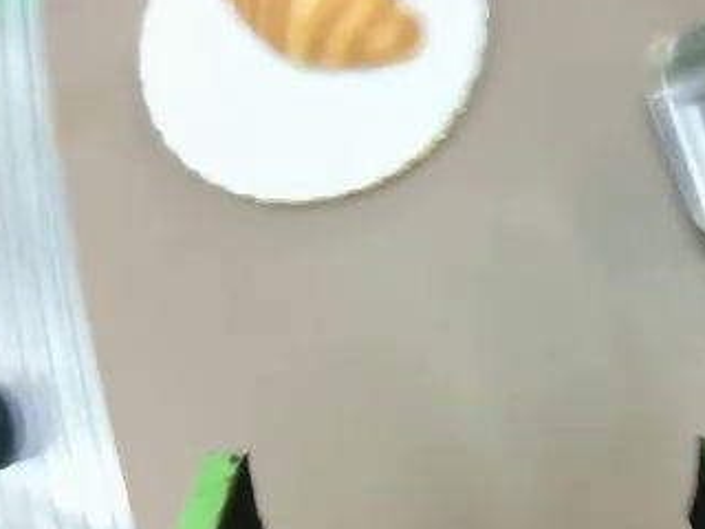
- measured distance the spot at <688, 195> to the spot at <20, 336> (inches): 22.6
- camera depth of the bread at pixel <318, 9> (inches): 17.4
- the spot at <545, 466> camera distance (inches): 16.5
